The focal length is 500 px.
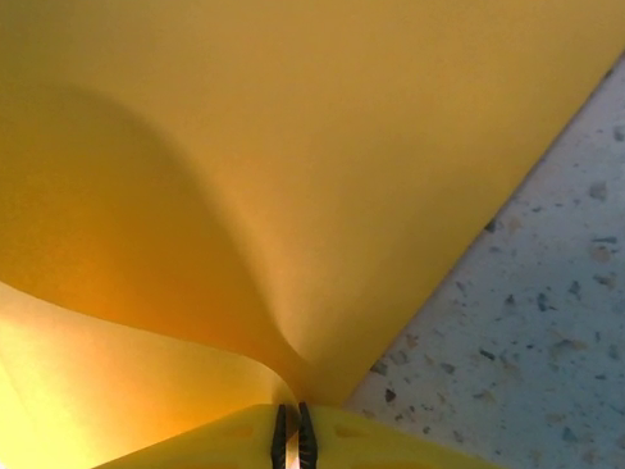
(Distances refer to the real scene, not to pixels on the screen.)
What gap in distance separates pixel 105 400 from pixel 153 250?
0.040 metres

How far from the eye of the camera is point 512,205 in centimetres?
7.8

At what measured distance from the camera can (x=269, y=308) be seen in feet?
0.305

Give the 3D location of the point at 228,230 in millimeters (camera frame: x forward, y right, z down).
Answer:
(92, -16, -1)

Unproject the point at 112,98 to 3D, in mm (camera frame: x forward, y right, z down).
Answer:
(94, -38, -26)

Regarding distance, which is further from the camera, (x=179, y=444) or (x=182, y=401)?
(x=182, y=401)

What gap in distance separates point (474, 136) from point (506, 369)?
0.038 m

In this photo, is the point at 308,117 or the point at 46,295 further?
the point at 46,295

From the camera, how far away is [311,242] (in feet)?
0.288

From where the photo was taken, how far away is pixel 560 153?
0.244 feet

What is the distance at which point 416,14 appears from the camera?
7.5 centimetres

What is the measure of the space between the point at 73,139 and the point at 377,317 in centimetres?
6.9

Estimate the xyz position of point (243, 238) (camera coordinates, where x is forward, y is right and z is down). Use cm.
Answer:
(9.2, -1.3, 0.1)

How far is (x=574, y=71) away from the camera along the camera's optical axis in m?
0.071

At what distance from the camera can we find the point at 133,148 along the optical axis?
9.5 centimetres

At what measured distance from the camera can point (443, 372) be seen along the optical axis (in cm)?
8.7

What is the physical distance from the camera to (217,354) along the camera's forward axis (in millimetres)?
98

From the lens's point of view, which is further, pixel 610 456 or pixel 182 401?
pixel 182 401

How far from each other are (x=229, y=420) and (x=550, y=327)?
0.053 m
